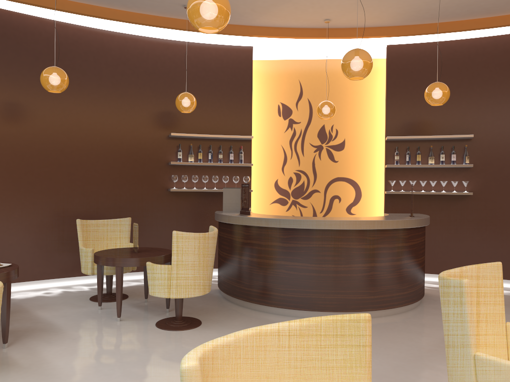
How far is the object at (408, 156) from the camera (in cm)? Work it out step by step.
Endpoints: (408, 146), (408, 164)
Actual size ~ 28.9 cm
Apparent size = 164 - 146 = 18 px
Focal length ~ 440 px
Distance from the camera = focal length * actual size / apparent size = 440 * 28.9 / 18 = 706.4 cm
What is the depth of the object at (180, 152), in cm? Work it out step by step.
Endpoints: (180, 143), (180, 162)
Actual size ~ 29.2 cm
Apparent size = 162 - 143 = 19 px
Distance from the camera = focal length * actual size / apparent size = 440 * 29.2 / 19 = 676.2 cm
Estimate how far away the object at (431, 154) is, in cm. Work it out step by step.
Endpoints: (431, 145), (431, 164)
Actual size ~ 29.8 cm
Apparent size = 164 - 145 = 19 px
Distance from the camera = focal length * actual size / apparent size = 440 * 29.8 / 19 = 690.1 cm
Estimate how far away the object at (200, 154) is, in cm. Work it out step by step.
Endpoints: (200, 144), (200, 163)
Actual size ~ 29.6 cm
Apparent size = 163 - 144 = 19 px
Distance from the camera = focal length * actual size / apparent size = 440 * 29.6 / 19 = 685.5 cm
